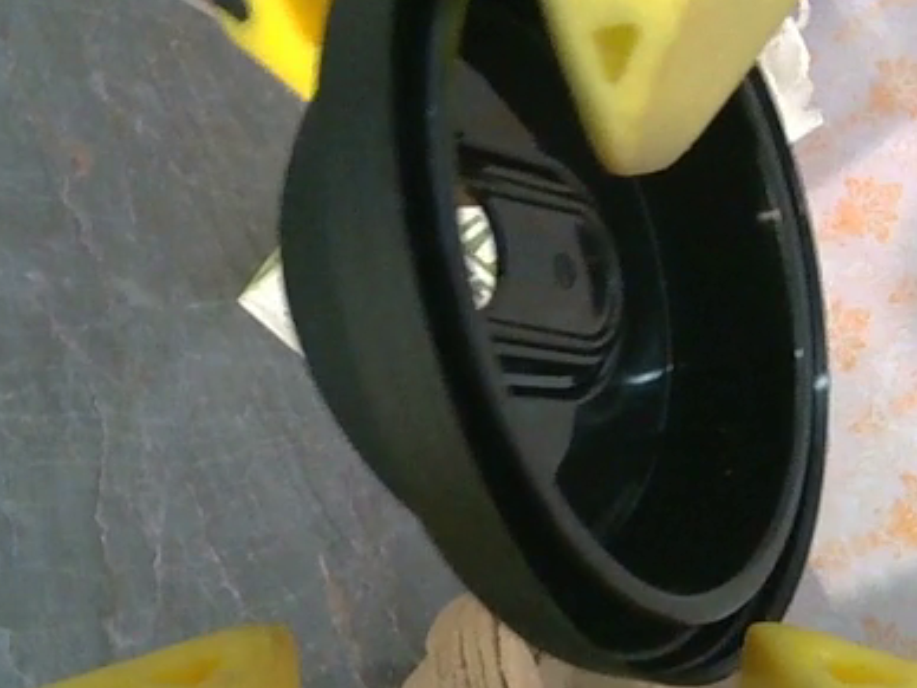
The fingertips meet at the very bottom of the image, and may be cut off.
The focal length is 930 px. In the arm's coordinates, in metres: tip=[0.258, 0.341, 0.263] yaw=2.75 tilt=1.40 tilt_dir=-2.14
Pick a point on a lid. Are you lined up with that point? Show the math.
Lid: pixel (558, 400)
Where the gripper would land if lowered vertically: (523, 668)
Error right in the image ≈ -0.003 m
Error up in the image ≈ 0.029 m
Image right, in the arm's axes = (cos(yaw), sin(yaw)) = (cos(2.75), sin(2.75)) = (-0.924, 0.382)
Image up, in the arm's axes = (-sin(yaw), cos(yaw)) = (-0.382, -0.924)
Move = error right * image right + error up * image up = -0.003 * (-0.924, 0.382) + 0.029 * (-0.382, -0.924) = (-0.008, -0.028) m
Target = tip + move = (0.258, 0.341) + (-0.008, -0.028) = (0.250, 0.313) m
Length of the move = sqrt((-0.008)^2 + (-0.028)^2) = 0.029 m
Lined up (within 0.02 m)? 0.029 >= 0.02, so no
